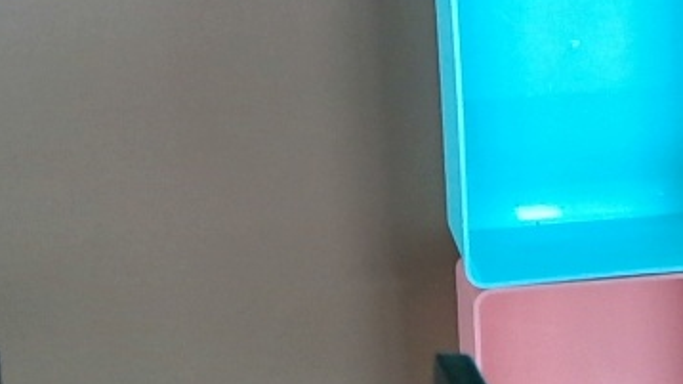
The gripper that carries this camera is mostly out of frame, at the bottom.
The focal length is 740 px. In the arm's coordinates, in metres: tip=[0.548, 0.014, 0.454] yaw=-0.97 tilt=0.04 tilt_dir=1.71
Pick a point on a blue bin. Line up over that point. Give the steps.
Blue bin: at (449, 62)
Spot straight below the gripper: (272, 118)
Offset right in the picture ≈ 0.133 m
Offset up in the picture ≈ 0.048 m
Picture right, in the arm's axes = (cos(yaw), sin(yaw)) = (cos(-0.97), sin(-0.97)) = (0.565, -0.825)
Picture up, in the arm's axes = (-sin(yaw), cos(yaw)) = (0.825, 0.565)
Move = offset right × picture right + offset up × picture up = 0.133 × (0.565, -0.825) + 0.048 × (0.825, 0.565) = (0.115, -0.083) m
Goal = tip + move = (0.548, 0.014) + (0.115, -0.083) = (0.663, -0.069) m
Length of the move = √(0.115² + (-0.083)²) = 0.142 m
Already lined up (within 0.02 m)? 0.142 ≥ 0.02, so no
